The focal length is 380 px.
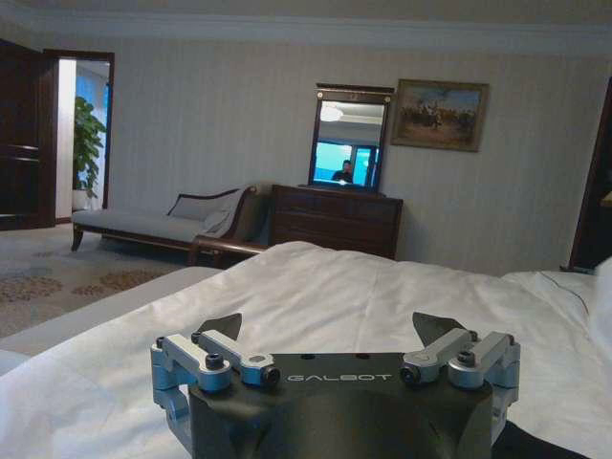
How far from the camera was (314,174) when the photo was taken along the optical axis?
370.5 centimetres

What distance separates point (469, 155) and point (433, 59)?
0.926 metres

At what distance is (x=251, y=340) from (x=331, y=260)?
2.693 feet

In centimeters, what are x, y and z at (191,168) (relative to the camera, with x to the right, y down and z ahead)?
(-124.2, -68.8, 399.3)

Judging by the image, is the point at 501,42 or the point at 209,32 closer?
the point at 501,42

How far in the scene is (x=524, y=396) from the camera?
66.2cm

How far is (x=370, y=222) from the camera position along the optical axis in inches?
126.43

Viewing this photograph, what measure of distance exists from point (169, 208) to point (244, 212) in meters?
1.288

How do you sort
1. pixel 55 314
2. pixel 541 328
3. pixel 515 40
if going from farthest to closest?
pixel 515 40, pixel 55 314, pixel 541 328

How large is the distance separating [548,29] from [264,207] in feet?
9.484

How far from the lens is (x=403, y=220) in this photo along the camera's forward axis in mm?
3618

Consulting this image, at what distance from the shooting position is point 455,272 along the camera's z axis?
164.0 centimetres

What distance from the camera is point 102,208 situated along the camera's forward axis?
4.152m

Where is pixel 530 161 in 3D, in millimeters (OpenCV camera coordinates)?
(1966, -647, 3354)

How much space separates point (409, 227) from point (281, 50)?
2125 millimetres

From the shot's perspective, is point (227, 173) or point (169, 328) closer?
point (169, 328)

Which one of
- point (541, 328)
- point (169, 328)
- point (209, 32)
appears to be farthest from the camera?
point (209, 32)

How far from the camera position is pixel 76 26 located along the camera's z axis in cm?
409.6

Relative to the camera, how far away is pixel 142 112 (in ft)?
13.253

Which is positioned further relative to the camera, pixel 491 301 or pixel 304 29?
pixel 304 29

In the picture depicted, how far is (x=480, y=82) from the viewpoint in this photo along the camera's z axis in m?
3.369

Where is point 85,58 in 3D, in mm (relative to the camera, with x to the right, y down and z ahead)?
(-2446, -1912, 4099)

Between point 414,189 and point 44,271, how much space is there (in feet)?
10.417
